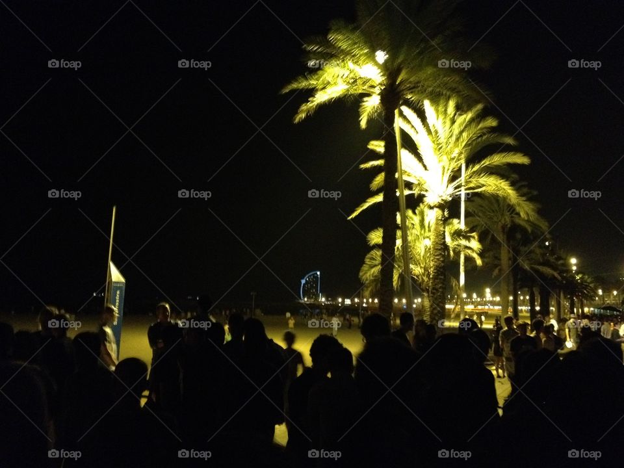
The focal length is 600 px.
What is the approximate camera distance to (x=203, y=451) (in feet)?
6.84

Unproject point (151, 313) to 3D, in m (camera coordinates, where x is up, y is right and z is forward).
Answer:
(-6.99, -14.07, 52.44)

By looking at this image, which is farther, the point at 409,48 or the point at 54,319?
the point at 409,48

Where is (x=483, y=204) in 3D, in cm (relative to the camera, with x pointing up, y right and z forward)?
(170, 984, 3431)

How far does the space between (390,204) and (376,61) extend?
3.68 meters

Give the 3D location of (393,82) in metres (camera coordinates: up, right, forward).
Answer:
(3.91, 2.11, 15.44)

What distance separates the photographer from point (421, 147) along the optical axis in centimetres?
2041

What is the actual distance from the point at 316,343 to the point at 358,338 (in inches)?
986

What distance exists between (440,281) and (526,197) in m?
16.3

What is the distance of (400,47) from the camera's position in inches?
580

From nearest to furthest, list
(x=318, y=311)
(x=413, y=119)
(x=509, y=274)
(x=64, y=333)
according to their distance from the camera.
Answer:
1. (x=64, y=333)
2. (x=413, y=119)
3. (x=509, y=274)
4. (x=318, y=311)

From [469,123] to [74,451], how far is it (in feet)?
61.9

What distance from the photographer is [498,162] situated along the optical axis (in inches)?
789

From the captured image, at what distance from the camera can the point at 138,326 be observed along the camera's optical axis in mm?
35219

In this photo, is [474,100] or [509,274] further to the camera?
[509,274]

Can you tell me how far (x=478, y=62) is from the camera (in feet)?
49.8

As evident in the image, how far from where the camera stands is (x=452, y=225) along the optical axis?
26.9m

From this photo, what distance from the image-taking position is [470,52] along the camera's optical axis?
1524 centimetres

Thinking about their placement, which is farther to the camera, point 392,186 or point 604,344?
point 392,186

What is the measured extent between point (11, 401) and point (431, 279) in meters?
18.3

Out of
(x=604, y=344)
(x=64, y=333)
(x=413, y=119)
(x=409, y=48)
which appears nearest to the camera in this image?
(x=604, y=344)

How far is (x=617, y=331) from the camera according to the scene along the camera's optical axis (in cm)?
2638

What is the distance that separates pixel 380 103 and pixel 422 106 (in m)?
3.97
